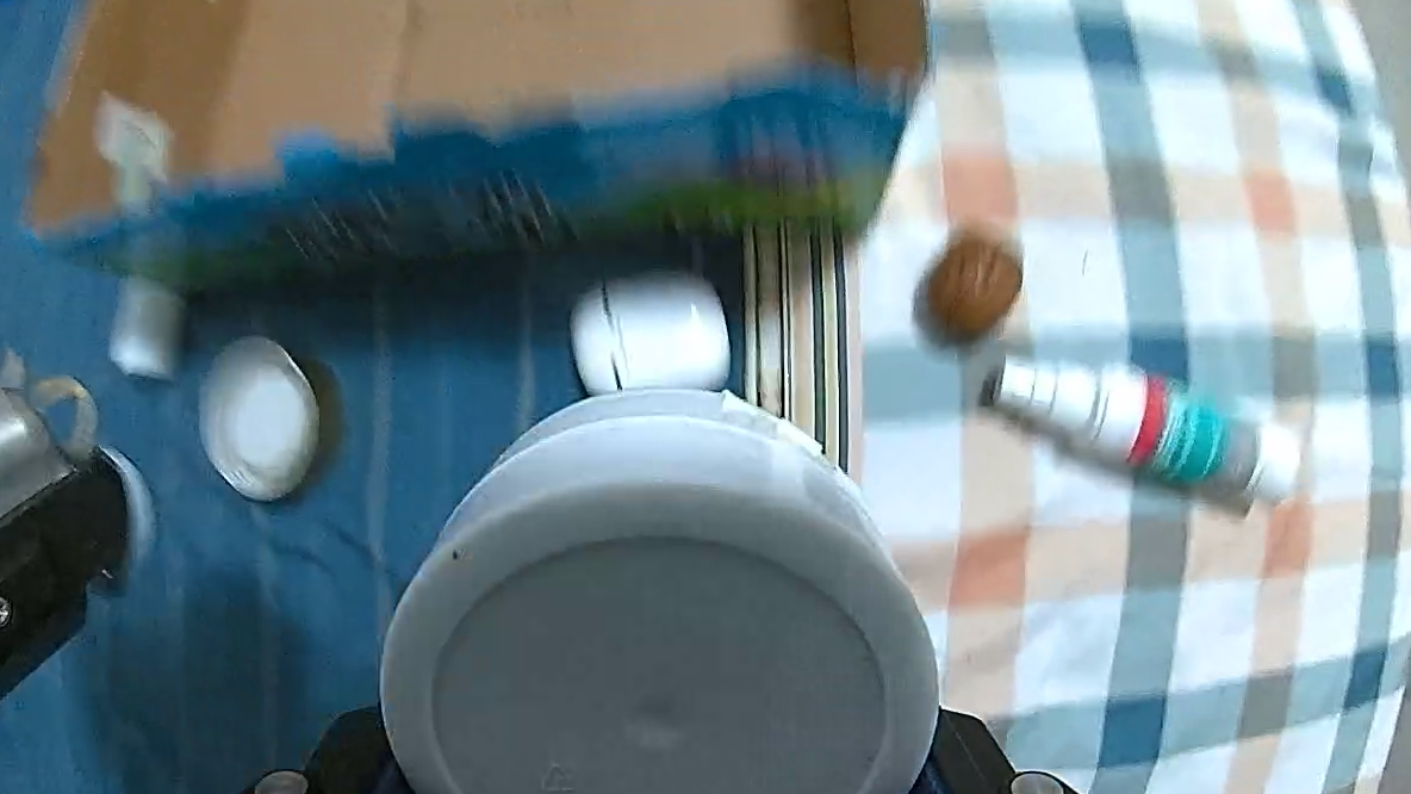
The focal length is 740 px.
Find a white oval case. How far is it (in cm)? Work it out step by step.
Location: (652, 336)
Opposite edges: (572, 337), (728, 331)
Apparent span = sqrt((728 - 572)^2 + (337 - 331)^2) = 156 px
Physical span ≈ 5.9 cm
Depth = focal length * physical span / apparent span = 740 * 5.9 / 156 = 28.0 cm
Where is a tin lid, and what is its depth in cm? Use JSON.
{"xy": [261, 420], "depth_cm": 29.7}
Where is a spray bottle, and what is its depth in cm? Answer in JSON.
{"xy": [1141, 432], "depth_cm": 23.1}
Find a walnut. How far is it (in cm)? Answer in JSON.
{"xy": [970, 289], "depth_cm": 24.4}
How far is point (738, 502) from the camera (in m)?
0.071
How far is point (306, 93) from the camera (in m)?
0.316
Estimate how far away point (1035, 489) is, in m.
0.253
